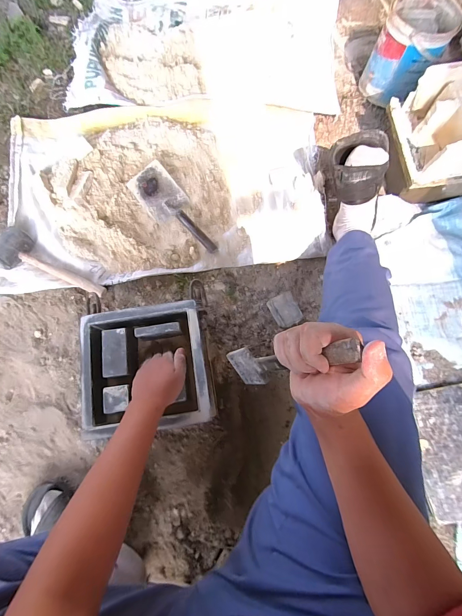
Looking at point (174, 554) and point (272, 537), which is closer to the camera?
point (272, 537)

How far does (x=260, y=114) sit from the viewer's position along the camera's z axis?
87.3 cm

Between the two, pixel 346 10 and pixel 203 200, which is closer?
pixel 203 200

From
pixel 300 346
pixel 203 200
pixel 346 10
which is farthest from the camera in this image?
pixel 346 10

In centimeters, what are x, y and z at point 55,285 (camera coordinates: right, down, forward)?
(-43.9, -5.6, 72.4)

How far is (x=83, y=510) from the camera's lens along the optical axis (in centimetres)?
32.6

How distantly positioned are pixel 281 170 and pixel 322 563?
0.837 metres

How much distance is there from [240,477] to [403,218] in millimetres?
725

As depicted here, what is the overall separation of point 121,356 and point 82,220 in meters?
0.407

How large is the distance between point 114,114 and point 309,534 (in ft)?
3.573

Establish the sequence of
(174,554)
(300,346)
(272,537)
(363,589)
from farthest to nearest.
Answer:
1. (174,554)
2. (272,537)
3. (363,589)
4. (300,346)

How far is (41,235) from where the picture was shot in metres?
0.755

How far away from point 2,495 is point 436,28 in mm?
1535

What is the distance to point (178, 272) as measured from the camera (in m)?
0.749

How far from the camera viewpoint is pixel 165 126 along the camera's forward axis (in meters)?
0.823

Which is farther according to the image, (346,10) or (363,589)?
(346,10)

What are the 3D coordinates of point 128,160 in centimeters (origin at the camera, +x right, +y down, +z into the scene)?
(-28.3, -41.0, 80.3)

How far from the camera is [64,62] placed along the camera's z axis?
91.7 cm

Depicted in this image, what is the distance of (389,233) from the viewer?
75.0cm

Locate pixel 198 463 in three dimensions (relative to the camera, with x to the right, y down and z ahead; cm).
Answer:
(-7.0, 33.7, 63.6)

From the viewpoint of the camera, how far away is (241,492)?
618 millimetres

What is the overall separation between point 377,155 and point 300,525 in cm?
65.2

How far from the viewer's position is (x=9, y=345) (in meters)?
0.707
